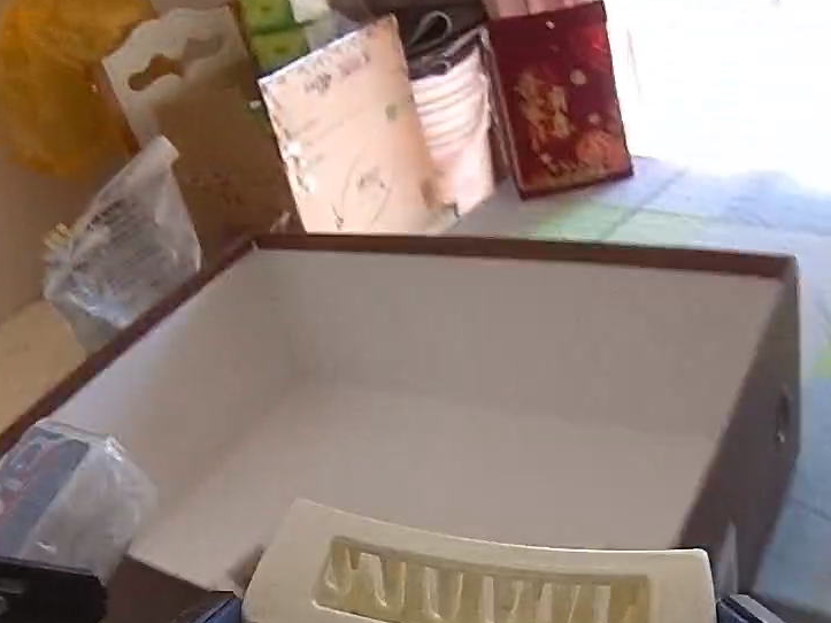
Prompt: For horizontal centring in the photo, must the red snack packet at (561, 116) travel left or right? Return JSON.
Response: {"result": "left"}

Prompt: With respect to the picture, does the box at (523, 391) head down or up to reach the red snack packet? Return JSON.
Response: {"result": "up"}

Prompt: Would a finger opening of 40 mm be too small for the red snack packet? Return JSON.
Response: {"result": true}

